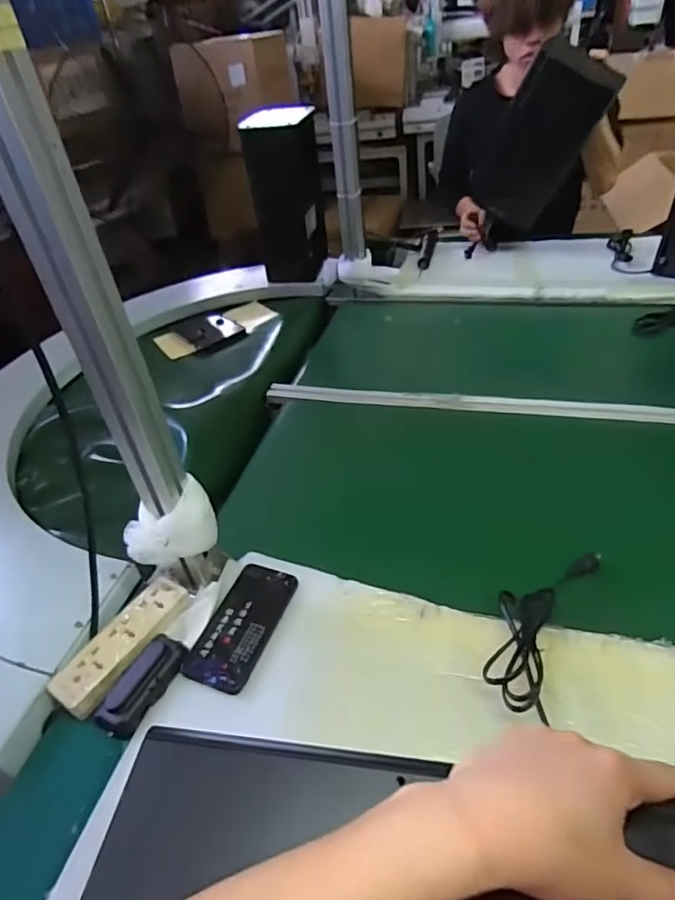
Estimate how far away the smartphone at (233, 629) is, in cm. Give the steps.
Edge pixels: (270, 568), (207, 686)
Physical span across the view ≈ 15.5 cm
Apparent span = sqrt((270 - 207)^2 + (686 - 568)^2) = 134 px
Focal length ≈ 550 px
Depth = focal length * physical span / apparent span = 550 * 15.5 / 134 = 63.6 cm
